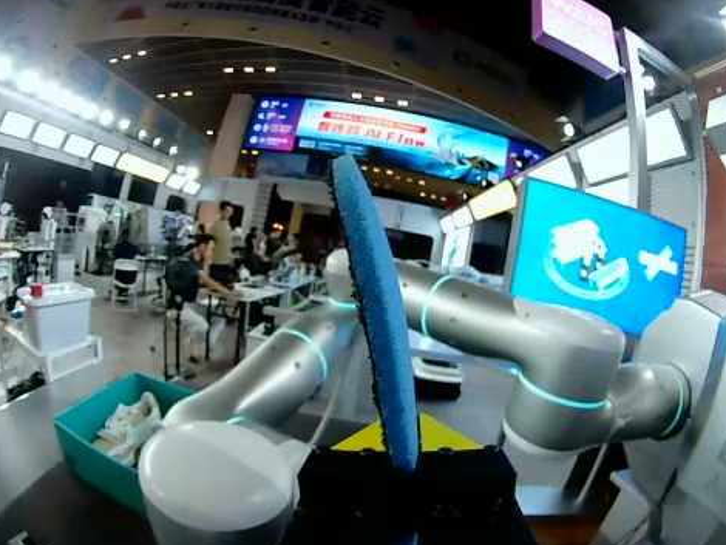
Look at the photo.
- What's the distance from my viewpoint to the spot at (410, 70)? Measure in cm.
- I'd say 420.2 cm.
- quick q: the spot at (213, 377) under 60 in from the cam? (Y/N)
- N
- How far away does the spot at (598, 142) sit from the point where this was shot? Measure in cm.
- It's about 272.3 cm away.
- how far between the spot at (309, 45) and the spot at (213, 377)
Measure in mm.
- Roughly 4543 mm.
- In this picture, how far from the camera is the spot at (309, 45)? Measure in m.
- It's 4.004 m away.
